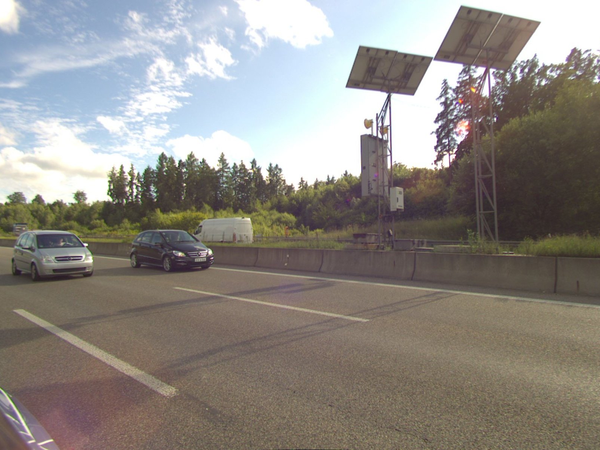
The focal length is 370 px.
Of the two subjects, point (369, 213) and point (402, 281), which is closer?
point (402, 281)

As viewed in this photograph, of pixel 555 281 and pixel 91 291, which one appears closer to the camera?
pixel 555 281

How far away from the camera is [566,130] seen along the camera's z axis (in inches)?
986

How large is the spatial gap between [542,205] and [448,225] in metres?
8.24

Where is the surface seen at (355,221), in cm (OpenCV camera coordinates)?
(739, -49, 4945)

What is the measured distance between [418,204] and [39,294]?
41058mm

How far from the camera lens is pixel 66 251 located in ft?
44.8

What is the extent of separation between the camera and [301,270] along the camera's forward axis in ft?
44.5

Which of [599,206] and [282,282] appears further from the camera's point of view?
[599,206]

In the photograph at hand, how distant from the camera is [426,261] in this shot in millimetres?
10566

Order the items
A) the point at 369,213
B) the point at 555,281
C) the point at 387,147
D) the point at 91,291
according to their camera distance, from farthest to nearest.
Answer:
the point at 369,213 → the point at 387,147 → the point at 91,291 → the point at 555,281

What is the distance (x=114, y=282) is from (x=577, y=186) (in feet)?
107

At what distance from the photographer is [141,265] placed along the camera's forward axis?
1523cm

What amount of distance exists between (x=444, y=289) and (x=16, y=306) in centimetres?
947

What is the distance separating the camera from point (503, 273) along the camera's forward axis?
9193 mm

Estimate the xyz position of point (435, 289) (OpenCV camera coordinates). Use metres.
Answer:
(3.31, 1.53, 9.02)

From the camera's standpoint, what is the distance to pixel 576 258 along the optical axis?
8174 millimetres

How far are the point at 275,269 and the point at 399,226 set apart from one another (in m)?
26.8

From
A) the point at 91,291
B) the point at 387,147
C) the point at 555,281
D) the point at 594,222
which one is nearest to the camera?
the point at 555,281

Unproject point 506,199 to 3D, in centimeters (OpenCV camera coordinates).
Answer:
(1636, -196, 2906)

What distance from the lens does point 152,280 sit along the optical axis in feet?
39.4

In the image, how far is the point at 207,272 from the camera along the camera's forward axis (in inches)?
555

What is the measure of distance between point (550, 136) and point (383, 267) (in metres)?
21.9
